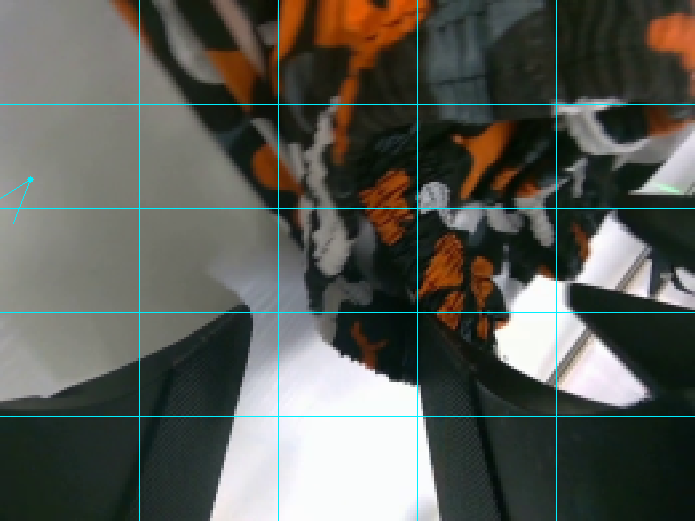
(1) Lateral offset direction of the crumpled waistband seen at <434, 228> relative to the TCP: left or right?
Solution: Right
